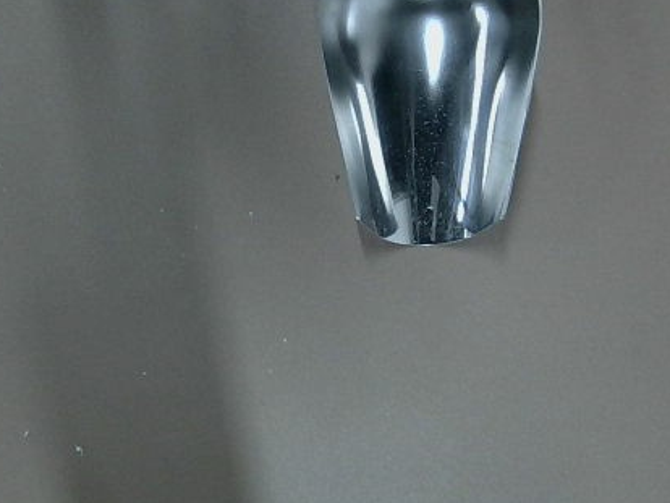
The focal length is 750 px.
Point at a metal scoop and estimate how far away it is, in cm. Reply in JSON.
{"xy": [431, 0], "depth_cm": 32.4}
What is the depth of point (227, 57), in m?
0.362
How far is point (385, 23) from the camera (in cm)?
32.8
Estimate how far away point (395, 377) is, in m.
0.360
